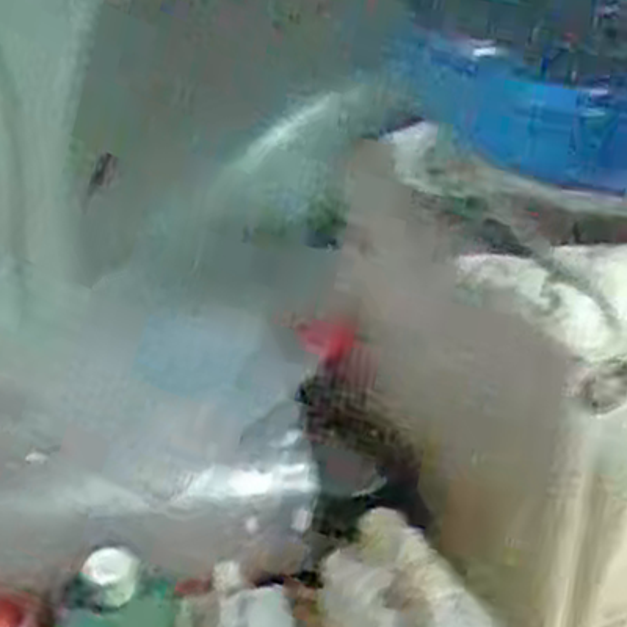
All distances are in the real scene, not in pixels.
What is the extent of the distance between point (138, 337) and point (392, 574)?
0.261 metres

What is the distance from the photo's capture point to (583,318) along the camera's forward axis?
0.673 m

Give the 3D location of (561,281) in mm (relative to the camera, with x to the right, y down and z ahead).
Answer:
(130, -17, 664)

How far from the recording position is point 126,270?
0.836 metres

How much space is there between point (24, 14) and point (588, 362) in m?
0.387

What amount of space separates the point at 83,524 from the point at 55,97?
0.266 m

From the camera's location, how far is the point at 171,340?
2.756 feet

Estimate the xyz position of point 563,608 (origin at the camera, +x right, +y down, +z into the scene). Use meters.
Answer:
(0.162, 0.191, 0.836)

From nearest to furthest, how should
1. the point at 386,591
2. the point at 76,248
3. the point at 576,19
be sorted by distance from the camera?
the point at 576,19, the point at 386,591, the point at 76,248

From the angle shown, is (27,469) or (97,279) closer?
(27,469)

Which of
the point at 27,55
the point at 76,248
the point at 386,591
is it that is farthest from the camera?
the point at 76,248

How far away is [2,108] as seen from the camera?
2.541 feet

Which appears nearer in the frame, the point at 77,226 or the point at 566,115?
the point at 566,115

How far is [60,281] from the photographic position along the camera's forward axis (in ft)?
2.773

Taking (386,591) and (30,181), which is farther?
(30,181)

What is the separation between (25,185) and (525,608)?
1.411 ft

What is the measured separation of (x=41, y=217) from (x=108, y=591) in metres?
0.277

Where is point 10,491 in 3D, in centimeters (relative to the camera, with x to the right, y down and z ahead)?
(-18.1, 10.6, 73.7)

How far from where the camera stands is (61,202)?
32.21 inches

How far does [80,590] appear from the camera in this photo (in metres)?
0.653

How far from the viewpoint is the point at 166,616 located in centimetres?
65.8

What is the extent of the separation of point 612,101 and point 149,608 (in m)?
0.357

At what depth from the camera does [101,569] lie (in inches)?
25.97
